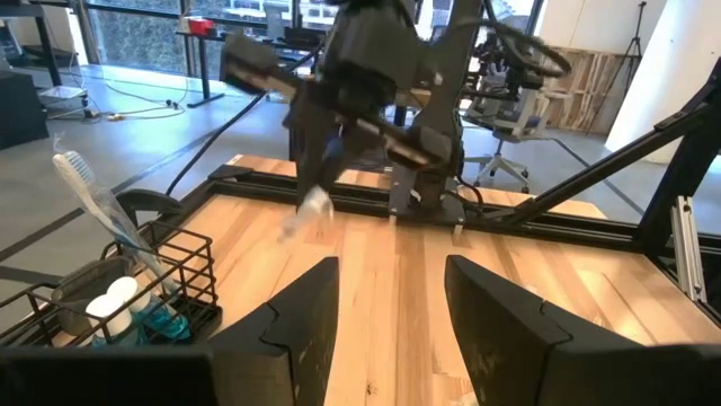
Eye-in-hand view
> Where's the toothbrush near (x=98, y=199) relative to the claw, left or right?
left
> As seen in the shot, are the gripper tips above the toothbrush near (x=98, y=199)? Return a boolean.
False
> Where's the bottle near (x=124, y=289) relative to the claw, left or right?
left
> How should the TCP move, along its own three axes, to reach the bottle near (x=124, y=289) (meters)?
0.189 to the left, then 0.095 down, then 0.136 forward
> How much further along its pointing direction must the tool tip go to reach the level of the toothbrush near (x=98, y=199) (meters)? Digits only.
0.169
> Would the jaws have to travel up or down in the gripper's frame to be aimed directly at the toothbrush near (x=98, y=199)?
down
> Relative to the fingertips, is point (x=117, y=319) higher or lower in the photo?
Lower
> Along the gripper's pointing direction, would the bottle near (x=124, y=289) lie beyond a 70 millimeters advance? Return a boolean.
True
